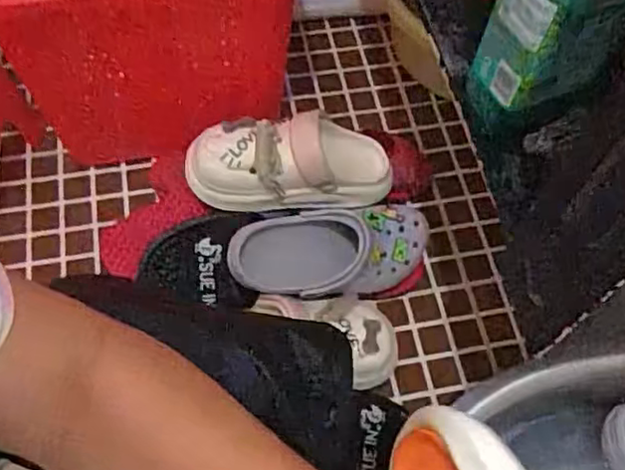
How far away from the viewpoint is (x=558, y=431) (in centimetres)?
69.7

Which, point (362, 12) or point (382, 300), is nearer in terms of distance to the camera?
point (382, 300)

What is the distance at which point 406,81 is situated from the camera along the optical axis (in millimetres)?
1035

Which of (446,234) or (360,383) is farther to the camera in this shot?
(446,234)

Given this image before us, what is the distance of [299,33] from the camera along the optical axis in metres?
1.044

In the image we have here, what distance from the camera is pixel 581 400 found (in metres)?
0.679

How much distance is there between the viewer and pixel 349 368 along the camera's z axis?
2.423ft

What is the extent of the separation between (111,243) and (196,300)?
32.1 centimetres

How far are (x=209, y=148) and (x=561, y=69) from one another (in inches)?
15.51

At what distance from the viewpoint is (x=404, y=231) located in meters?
0.769

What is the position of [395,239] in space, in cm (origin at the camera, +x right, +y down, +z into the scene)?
(9.8, 0.5, 77.0)

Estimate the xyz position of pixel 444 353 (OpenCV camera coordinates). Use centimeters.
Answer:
(16.6, 14.9, 82.2)

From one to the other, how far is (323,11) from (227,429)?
860mm

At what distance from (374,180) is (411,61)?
1.015ft

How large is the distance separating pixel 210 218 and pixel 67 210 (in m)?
0.251

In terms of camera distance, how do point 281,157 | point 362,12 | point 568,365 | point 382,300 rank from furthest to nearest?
1. point 362,12
2. point 382,300
3. point 281,157
4. point 568,365

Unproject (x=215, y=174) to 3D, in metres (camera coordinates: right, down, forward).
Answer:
(-0.111, -0.069, 0.749)

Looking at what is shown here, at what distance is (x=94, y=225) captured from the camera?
0.901 meters

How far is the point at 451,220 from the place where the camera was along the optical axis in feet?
3.017

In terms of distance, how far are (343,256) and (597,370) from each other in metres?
0.285

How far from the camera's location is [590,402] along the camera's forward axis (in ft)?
2.238

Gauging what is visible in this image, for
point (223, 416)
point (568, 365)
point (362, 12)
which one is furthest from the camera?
point (362, 12)

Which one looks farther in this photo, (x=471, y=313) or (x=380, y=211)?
(x=471, y=313)
